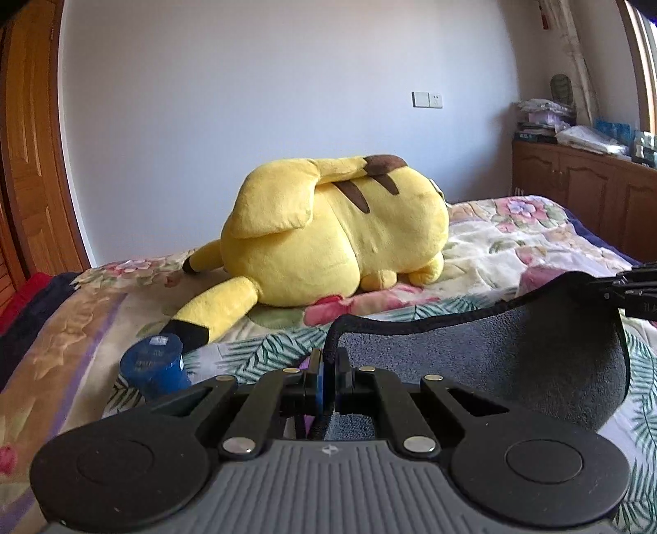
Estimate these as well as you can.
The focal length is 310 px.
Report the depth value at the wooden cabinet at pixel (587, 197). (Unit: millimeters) 1015 mm
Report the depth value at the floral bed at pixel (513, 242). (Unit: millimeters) 612 mm
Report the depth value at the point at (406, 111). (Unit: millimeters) 1307 mm
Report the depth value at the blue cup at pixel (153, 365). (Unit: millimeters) 234 mm
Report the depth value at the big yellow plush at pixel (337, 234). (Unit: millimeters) 446 mm
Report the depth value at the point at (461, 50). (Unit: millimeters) 1173 mm
